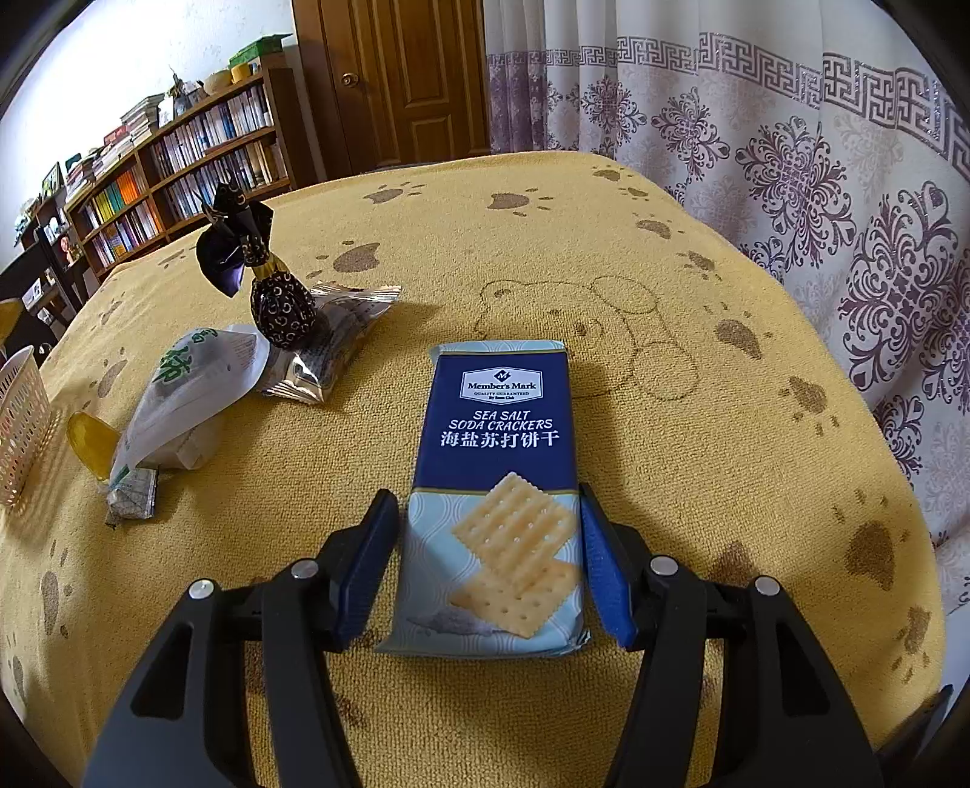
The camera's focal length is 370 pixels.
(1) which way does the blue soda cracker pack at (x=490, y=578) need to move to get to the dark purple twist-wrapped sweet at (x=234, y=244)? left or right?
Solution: left
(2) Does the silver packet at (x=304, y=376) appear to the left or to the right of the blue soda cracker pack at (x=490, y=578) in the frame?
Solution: left
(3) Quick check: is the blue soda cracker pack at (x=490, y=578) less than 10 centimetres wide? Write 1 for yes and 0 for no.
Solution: 1
